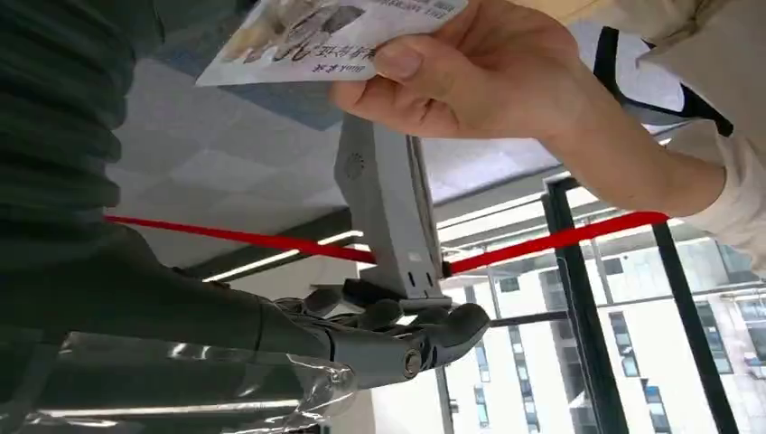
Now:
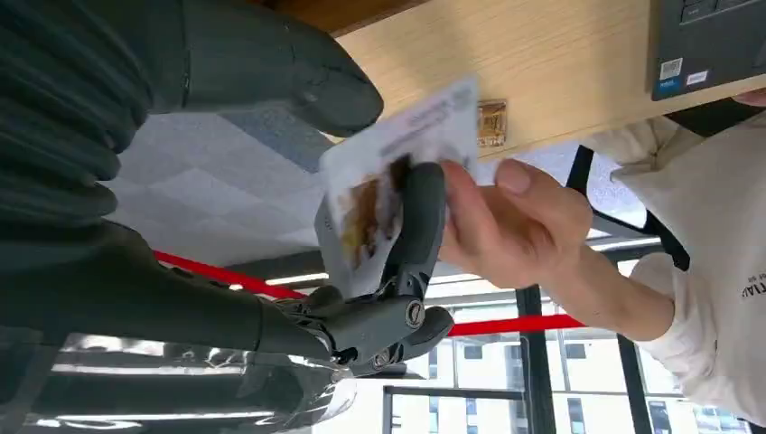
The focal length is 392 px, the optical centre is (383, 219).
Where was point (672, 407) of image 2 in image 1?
[715, 304]
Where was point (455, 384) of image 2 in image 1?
[497, 316]
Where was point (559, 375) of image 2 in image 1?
[600, 290]
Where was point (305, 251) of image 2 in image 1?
[335, 211]
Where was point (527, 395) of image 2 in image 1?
[571, 312]
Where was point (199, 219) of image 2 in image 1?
[220, 199]
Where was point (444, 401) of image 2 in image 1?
[488, 334]
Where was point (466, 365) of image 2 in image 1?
[504, 298]
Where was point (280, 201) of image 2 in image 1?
[295, 166]
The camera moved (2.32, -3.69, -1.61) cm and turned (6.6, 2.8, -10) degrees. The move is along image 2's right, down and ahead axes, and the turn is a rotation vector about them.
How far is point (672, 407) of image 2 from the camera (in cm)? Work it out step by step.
In image 1: (715, 304)
Lens distortion: small
Corrected for the turn = (715, 304) rotated by (-6.6, -2.8, 10) degrees = (672, 404)
Parallax in y = 404 − 407 = -3 px, too small to triangulate
Estimated depth ≈ 278.6 cm
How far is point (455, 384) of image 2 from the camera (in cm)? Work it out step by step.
In image 1: (497, 316)
Lens distortion: small
Corrected for the turn = (497, 316) rotated by (-6.6, -2.8, 10) degrees = (458, 381)
Parallax in x = 458 − 455 = 3 px, too small to triangulate
Estimated depth ≈ 353.2 cm
